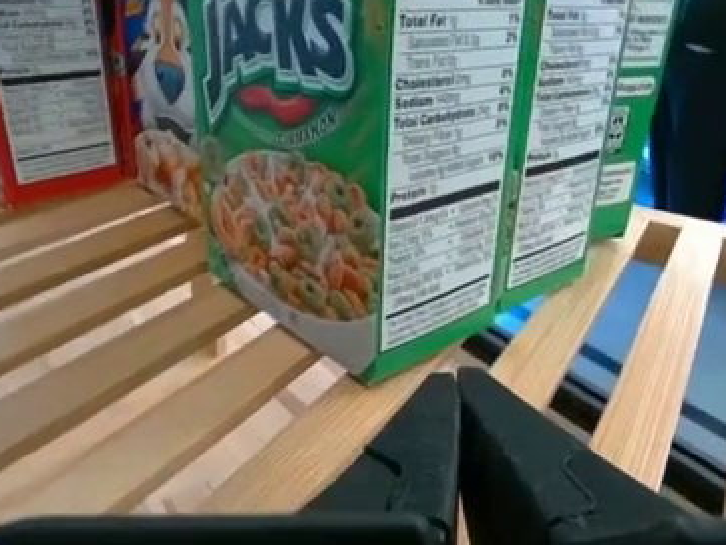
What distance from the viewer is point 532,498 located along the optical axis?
0.063m

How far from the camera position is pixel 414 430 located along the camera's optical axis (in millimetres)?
79

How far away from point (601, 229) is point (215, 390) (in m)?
0.161

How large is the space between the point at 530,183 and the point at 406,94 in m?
0.060

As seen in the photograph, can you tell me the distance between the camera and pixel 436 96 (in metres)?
0.137

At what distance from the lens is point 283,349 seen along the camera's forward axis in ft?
0.546

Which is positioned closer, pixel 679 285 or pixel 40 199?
pixel 679 285

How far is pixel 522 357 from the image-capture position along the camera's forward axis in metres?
0.177

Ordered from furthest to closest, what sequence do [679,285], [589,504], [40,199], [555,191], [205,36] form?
[40,199], [679,285], [555,191], [205,36], [589,504]

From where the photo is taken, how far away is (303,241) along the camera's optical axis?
0.160 meters

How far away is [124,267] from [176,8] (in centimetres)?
8.3

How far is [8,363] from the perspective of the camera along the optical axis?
0.511ft

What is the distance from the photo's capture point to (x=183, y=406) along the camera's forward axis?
0.142 meters

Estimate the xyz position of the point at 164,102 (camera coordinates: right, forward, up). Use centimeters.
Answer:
(-6.8, 22.6, 5.8)

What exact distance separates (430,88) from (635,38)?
0.335 feet

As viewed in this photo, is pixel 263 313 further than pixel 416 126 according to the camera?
Yes

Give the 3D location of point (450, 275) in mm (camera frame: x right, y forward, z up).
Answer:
(23, 164, -1)

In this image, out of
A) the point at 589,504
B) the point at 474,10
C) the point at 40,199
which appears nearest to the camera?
the point at 589,504

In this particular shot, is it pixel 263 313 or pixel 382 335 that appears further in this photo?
pixel 263 313

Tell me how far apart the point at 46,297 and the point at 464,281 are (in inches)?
4.58

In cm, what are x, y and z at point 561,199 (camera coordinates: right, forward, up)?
(6.0, 19.2, 2.2)

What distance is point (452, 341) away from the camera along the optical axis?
175 millimetres

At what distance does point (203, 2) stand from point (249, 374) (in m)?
0.093
